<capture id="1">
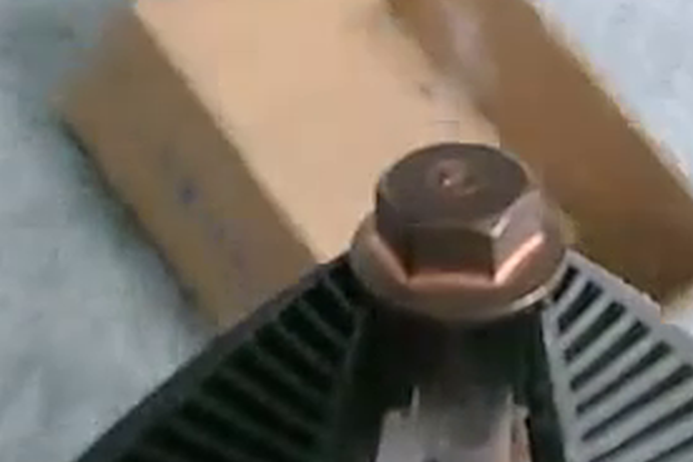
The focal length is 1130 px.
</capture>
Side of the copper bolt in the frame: right.
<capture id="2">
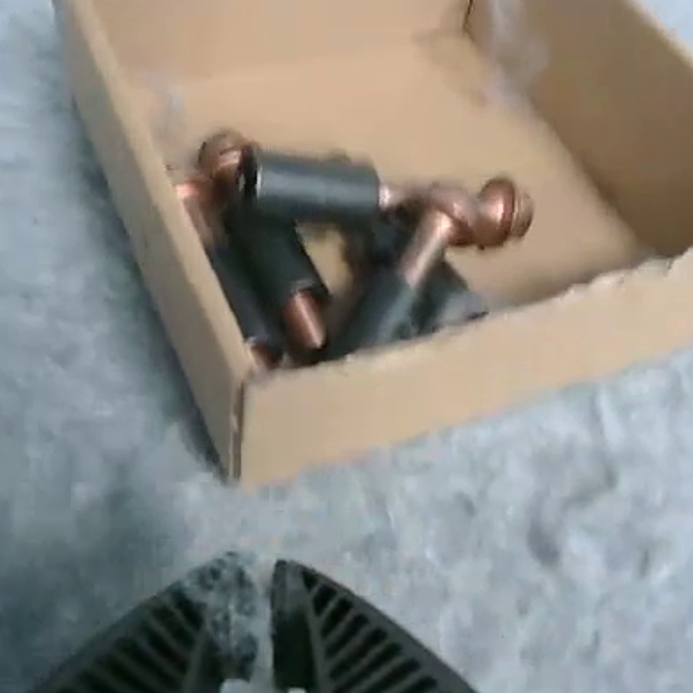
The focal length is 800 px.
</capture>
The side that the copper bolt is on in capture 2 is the right.
